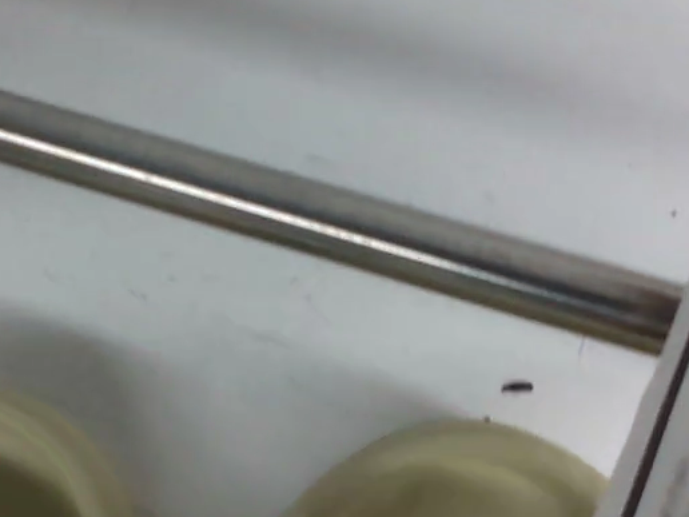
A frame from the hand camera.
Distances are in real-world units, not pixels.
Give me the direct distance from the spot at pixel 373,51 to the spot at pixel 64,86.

roughly 6.9 centimeters

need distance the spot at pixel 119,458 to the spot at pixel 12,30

roughly 10.2 centimeters

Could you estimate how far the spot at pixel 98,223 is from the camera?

roughly 25.9 centimeters

